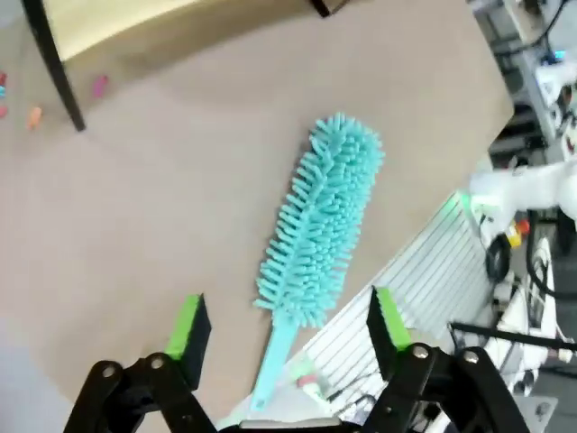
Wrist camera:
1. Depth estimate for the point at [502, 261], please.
About 92.9 cm.
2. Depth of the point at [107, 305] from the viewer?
The camera is 32.5 cm from the point at [107, 305].
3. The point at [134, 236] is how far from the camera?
Approximately 34.2 cm.
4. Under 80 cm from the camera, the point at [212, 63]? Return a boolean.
true
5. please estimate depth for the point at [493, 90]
71.7 cm or so.
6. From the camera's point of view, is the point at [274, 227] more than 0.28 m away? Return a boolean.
true
